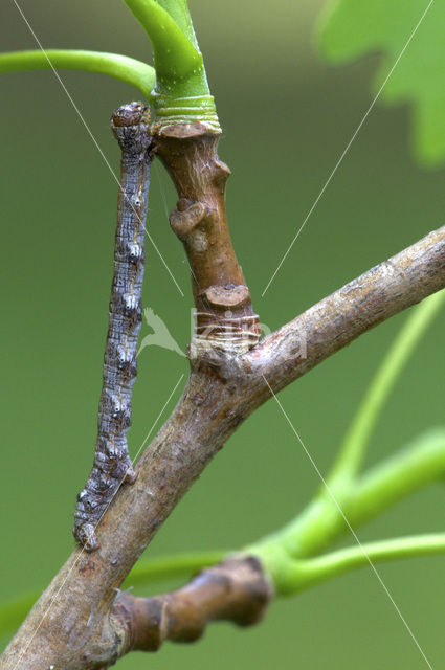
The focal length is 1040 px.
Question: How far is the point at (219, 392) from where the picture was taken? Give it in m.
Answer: 0.053

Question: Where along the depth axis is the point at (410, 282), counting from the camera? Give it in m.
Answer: 0.051

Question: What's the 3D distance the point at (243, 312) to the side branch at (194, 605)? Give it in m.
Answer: 0.023

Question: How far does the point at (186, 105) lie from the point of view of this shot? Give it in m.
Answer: 0.053

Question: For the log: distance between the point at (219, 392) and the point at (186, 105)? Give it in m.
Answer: 0.015

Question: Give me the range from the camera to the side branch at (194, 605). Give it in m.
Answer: 0.067

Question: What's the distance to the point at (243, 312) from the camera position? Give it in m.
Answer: 0.053

